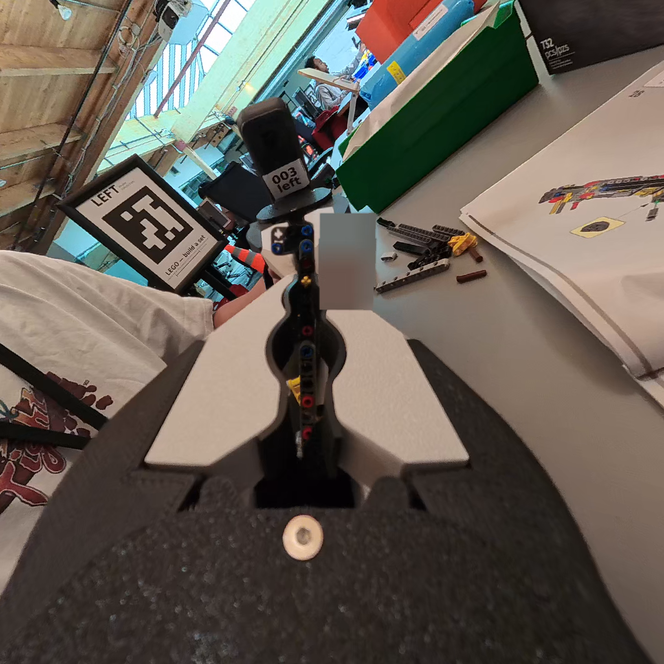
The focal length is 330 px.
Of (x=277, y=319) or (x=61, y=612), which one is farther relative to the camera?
(x=277, y=319)

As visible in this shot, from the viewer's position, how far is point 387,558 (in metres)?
0.05

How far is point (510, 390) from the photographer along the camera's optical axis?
20.4 centimetres

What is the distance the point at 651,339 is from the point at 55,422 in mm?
426

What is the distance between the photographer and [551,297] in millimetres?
224

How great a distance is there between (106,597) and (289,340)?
2.91 inches

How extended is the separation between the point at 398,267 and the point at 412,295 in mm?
67

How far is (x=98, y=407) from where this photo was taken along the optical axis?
325 millimetres

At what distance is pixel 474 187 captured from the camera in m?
0.38

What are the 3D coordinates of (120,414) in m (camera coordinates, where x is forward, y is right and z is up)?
(0.072, -0.047, -0.018)

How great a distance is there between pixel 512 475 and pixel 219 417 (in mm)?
60

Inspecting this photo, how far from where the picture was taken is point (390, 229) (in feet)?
1.49

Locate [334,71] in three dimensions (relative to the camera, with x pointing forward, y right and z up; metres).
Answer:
(4.591, 0.029, 3.869)

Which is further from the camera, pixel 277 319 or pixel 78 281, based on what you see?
pixel 78 281

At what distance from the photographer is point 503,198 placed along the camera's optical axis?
0.33 m

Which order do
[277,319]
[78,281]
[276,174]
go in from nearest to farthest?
1. [277,319]
2. [276,174]
3. [78,281]

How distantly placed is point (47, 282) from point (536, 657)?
1.600 feet

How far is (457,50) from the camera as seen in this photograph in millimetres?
413

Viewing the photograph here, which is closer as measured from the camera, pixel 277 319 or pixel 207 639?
pixel 207 639

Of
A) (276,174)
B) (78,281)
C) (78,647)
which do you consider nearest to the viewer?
(78,647)

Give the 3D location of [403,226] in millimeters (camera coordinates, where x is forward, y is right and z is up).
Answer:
(427, 92, 142)

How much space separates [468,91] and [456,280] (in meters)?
0.32

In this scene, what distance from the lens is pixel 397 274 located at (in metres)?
0.38
